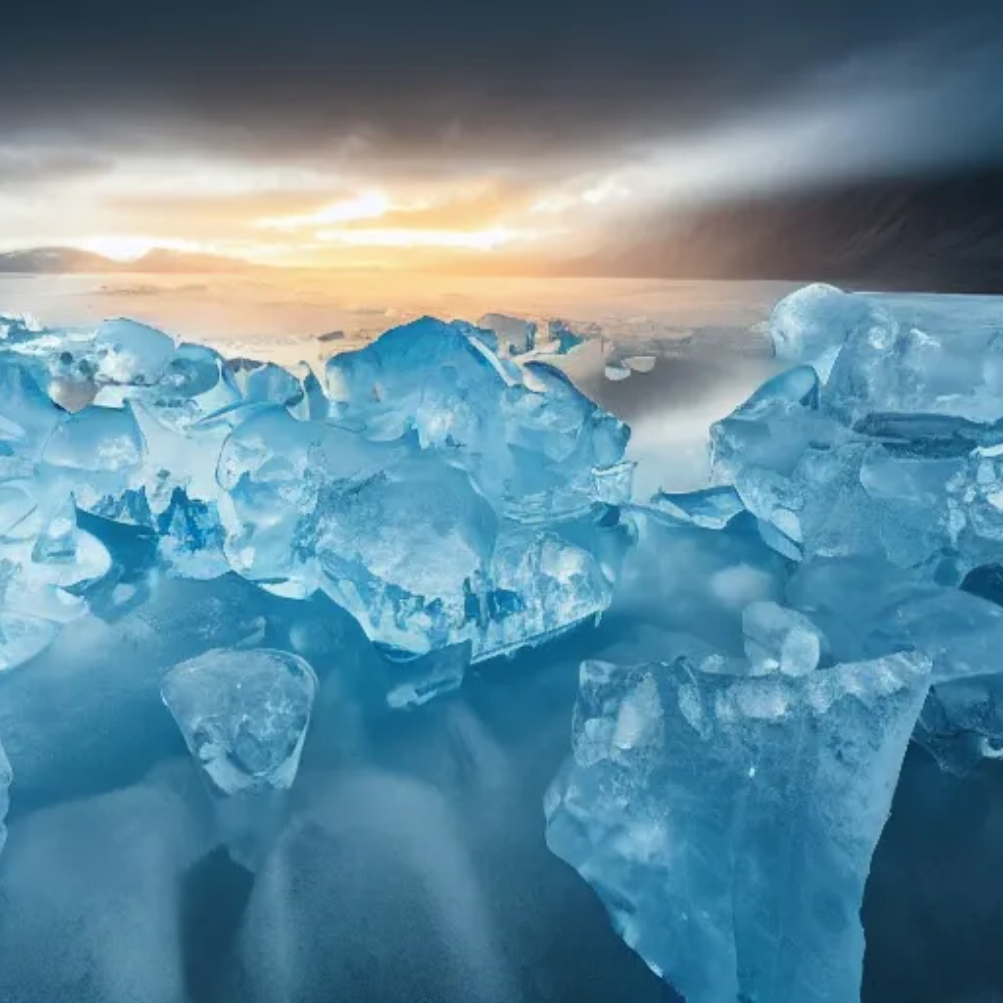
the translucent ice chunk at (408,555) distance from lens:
1.54 meters
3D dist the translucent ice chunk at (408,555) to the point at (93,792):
0.68 meters
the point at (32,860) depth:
1.15 meters
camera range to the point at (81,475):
2.01 meters
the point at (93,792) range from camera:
1.27 meters
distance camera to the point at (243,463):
1.88 meters
